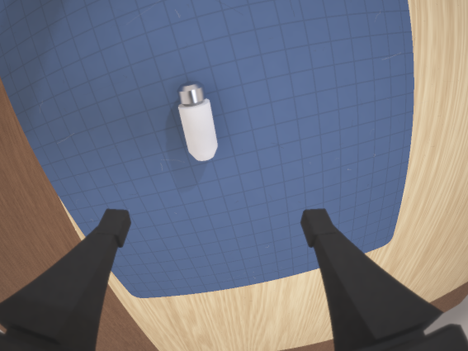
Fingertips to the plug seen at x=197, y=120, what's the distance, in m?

About 0.080 metres.

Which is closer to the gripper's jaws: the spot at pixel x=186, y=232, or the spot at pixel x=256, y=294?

The spot at pixel x=186, y=232.

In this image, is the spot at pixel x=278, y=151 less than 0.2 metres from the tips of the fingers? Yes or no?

Yes.

